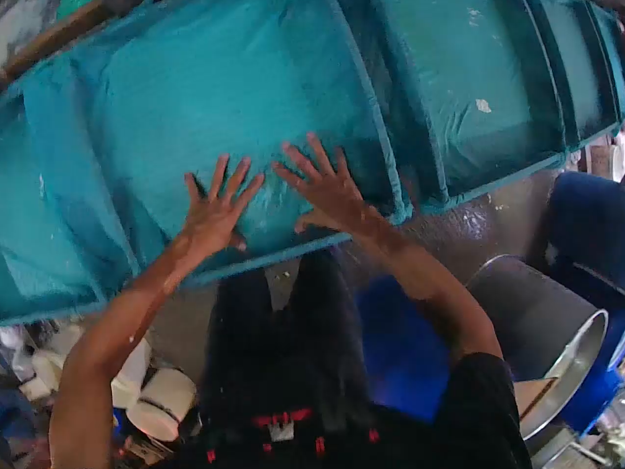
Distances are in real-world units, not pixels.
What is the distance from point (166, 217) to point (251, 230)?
0.548ft

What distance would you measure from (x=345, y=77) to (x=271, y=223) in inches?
12.40

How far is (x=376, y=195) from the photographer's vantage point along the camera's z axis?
56.5cm

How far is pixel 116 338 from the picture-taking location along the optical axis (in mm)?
291

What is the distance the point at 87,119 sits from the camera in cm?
40.0

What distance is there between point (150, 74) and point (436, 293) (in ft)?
1.943

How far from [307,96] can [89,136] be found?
0.414m

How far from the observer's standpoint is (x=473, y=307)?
351 millimetres

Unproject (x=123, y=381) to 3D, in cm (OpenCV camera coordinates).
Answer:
(-85.8, 74.1, 111.0)

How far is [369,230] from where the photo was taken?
18.16 inches

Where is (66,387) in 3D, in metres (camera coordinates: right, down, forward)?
(-0.273, 0.192, 0.230)

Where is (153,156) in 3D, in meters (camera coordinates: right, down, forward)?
(-0.291, -0.146, 0.488)

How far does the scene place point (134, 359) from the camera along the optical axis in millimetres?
1238

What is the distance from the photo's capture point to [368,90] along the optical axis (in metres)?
0.474

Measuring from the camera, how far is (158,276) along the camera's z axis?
0.372 metres

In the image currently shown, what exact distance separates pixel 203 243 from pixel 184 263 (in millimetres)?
52

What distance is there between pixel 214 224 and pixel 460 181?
1.786ft

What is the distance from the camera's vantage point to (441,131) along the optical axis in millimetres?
572
